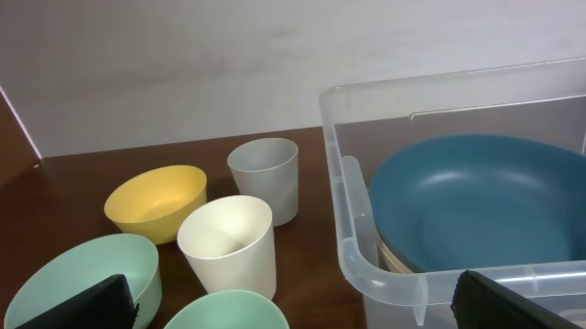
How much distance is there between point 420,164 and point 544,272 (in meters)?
0.210

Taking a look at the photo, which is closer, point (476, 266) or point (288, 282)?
point (476, 266)

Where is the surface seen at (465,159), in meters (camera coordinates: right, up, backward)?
(0.178, 0.005, -0.344)

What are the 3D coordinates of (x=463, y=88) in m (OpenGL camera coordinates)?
(0.174, 0.077, -0.340)

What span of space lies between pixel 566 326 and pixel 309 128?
22.38 inches

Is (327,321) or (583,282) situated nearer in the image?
(583,282)

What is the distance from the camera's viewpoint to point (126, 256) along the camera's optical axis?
335mm

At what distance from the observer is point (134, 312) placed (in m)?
0.098

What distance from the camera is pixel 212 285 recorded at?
25.8cm

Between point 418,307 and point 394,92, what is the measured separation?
241 millimetres

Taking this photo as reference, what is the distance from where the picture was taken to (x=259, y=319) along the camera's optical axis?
20.3cm

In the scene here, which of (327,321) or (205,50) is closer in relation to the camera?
(327,321)

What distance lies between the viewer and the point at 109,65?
0.585 metres

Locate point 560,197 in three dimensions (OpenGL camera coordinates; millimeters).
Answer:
(242, -30, -298)

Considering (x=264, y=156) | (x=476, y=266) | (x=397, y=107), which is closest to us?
(x=476, y=266)

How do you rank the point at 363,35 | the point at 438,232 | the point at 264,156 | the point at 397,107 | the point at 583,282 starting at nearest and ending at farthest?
the point at 583,282
the point at 438,232
the point at 397,107
the point at 264,156
the point at 363,35

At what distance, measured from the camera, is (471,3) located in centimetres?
52.4

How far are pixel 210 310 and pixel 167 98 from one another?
1.591 ft

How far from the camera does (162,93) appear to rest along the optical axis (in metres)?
0.605

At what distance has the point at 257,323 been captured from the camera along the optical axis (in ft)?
0.677

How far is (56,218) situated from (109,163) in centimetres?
15.7

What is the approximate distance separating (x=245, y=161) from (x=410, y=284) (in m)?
0.273

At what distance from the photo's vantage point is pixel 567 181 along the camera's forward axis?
29.7cm
